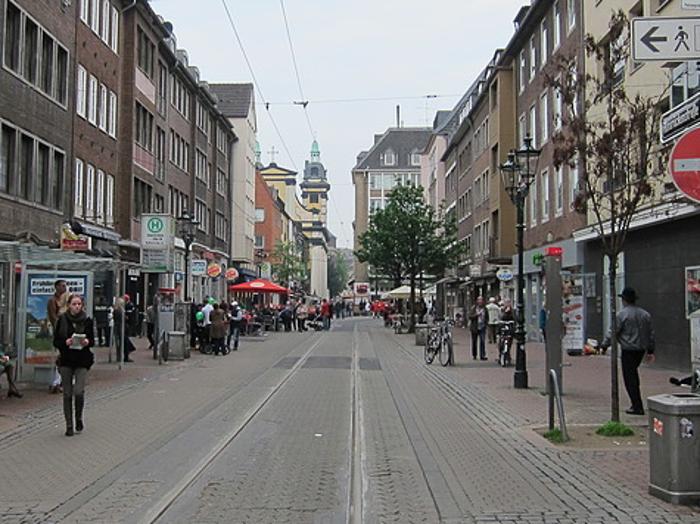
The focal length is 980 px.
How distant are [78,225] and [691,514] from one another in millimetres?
27198

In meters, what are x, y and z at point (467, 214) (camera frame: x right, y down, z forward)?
(7.79, -3.19, 65.55)

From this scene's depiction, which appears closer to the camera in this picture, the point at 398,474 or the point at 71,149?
the point at 398,474

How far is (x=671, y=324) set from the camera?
2424 cm

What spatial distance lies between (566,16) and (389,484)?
94.6 feet

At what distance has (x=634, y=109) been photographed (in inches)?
502

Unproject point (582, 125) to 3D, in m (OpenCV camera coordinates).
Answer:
(2.99, -1.76, 12.75)

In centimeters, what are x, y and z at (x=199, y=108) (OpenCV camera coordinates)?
(-936, -958, 6048)

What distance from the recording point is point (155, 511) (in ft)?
25.2

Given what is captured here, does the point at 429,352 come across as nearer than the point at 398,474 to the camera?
No

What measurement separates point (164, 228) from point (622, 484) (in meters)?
21.9

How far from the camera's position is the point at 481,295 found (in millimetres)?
61078

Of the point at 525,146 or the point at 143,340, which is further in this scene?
the point at 143,340

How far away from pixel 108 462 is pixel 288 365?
1548 centimetres

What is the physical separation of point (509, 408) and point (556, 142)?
4.67m

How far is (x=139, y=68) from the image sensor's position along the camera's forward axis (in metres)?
42.4

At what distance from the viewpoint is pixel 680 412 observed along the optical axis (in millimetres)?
8103

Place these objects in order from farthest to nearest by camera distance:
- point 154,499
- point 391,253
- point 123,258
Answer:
point 391,253
point 123,258
point 154,499

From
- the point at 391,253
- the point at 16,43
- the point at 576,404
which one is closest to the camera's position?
the point at 576,404

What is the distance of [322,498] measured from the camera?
8371 mm

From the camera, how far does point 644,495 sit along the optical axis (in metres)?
8.59

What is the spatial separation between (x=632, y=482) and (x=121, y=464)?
497 centimetres

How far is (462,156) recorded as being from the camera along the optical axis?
2708 inches
